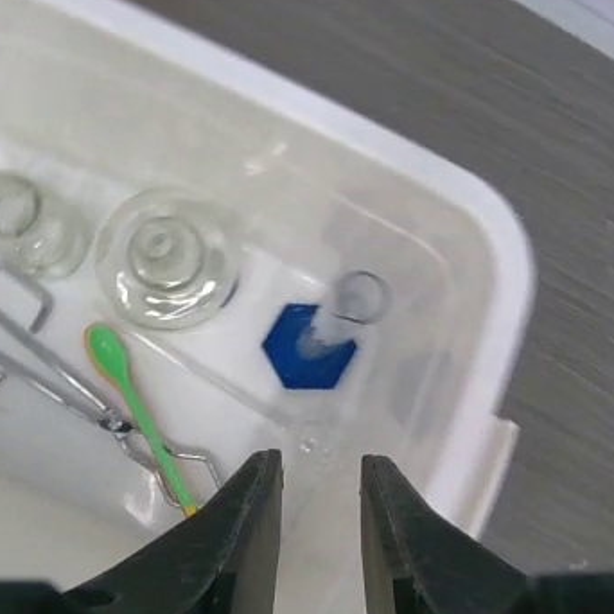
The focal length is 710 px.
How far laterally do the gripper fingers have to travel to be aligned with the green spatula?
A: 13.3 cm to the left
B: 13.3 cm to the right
A
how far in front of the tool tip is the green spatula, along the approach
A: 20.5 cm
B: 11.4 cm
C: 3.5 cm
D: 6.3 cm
A
